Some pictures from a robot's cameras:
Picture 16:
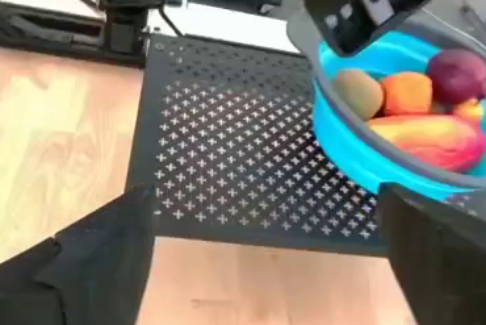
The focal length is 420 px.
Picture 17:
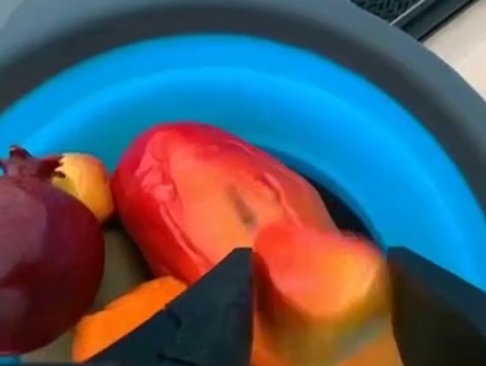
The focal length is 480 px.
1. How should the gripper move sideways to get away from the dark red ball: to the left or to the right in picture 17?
right
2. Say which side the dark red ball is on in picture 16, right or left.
right
